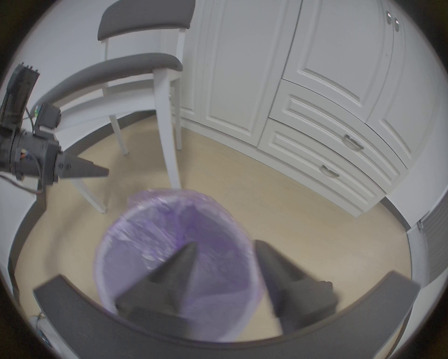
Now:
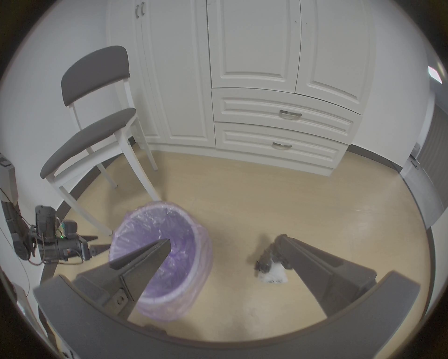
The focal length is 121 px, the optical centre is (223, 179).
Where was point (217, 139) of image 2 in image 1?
[263, 138]
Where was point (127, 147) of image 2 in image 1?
[165, 101]
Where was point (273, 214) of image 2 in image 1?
[303, 246]
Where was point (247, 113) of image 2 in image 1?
[310, 123]
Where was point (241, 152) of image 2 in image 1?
[283, 162]
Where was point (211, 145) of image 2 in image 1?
[251, 143]
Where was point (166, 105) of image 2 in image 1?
[216, 79]
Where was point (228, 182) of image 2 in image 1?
[262, 192]
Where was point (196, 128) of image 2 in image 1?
[242, 118]
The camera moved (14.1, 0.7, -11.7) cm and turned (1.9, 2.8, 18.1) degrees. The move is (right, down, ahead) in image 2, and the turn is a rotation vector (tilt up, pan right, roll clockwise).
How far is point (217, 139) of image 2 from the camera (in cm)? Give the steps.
Match in image 1: (263, 138)
Lens distortion: small
Without the rotation = (263, 138) rotated by (-1.9, -2.8, -18.1) degrees = (243, 134)
Parallax in x = 243 - 217 = 26 px
Pixels from centre = 243 - 223 = 20 px
Depth = (focal length * move right - pixels from centre * move ahead) / parallax = (121 * 14.1 - 20 * (-11.7)) / 26 = (1706.1 - (-234)) / 26 = 1940.1 / 26 = 74.6 cm
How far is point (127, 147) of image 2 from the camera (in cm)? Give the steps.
Match in image 1: (165, 101)
Lens distortion: too large to triangulate
Estimated depth: about 29.6 cm
